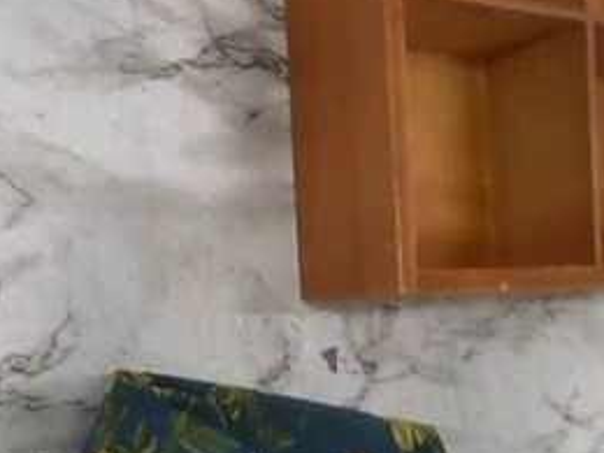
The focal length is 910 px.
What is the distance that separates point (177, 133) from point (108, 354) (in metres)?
0.07

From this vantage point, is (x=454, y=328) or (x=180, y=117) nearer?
(x=180, y=117)

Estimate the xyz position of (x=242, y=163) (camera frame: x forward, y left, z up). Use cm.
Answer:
(30.4, 2.0, 2.0)

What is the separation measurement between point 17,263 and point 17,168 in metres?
0.03

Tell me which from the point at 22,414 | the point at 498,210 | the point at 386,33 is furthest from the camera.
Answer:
the point at 498,210

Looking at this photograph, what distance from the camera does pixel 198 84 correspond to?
29.7 cm

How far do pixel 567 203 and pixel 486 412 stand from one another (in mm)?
84

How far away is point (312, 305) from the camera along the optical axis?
0.31m

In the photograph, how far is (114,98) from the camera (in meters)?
0.28

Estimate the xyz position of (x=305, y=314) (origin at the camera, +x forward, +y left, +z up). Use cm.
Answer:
(31.2, -0.1, -3.0)

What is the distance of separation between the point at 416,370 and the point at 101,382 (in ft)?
0.41

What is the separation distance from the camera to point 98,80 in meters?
0.28

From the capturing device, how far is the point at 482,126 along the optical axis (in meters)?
0.36

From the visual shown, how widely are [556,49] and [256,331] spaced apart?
0.467 feet

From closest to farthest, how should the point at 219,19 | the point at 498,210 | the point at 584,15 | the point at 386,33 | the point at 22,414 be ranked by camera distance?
1. the point at 22,414
2. the point at 386,33
3. the point at 219,19
4. the point at 584,15
5. the point at 498,210

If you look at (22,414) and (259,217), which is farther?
(259,217)

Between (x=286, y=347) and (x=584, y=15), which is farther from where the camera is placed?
(x=584, y=15)

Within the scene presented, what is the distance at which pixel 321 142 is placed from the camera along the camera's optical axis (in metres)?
0.30

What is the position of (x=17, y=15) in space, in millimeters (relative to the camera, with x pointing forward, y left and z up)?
(264, 82, 61)

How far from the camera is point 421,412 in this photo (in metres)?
0.34

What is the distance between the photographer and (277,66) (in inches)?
12.46

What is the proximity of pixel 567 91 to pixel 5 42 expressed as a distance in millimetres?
189

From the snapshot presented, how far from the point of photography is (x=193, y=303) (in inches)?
11.29
